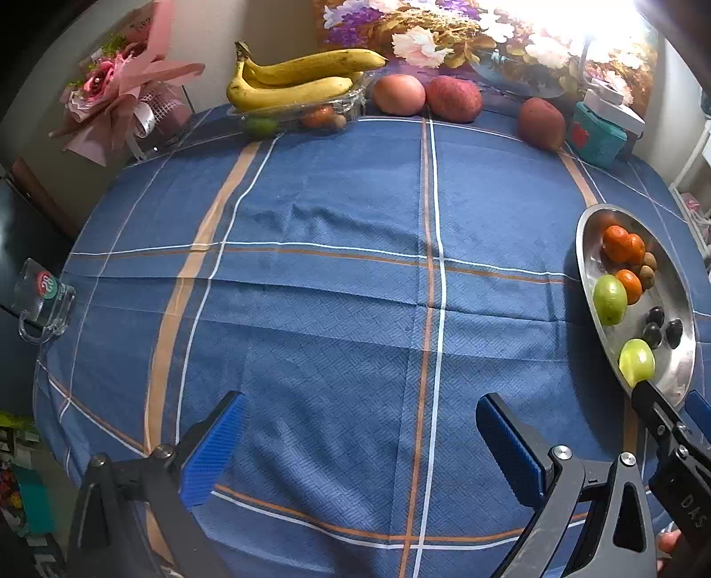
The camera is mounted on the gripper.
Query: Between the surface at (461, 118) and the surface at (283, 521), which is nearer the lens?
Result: the surface at (283, 521)
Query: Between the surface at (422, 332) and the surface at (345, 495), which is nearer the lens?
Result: the surface at (345, 495)
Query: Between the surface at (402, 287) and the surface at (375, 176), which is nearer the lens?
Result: the surface at (402, 287)
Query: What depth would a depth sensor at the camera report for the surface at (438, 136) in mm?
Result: approximately 276 millimeters
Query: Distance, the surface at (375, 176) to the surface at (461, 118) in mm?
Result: approximately 177 millimeters
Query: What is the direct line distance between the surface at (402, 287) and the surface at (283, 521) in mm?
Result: approximately 196 millimeters
